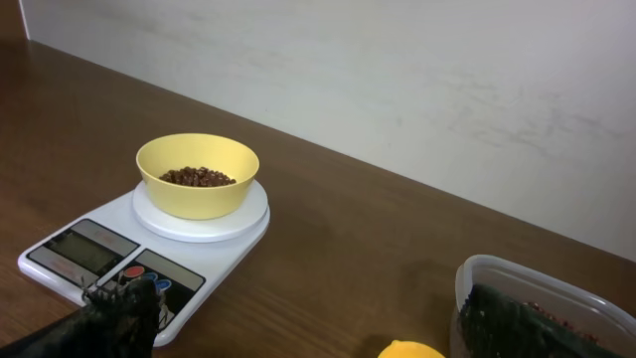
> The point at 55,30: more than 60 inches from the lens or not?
No.
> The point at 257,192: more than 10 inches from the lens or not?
Yes.
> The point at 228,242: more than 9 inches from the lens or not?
Yes.
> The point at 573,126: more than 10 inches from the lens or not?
Yes.
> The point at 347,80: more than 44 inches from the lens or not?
No.
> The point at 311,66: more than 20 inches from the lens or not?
Yes.
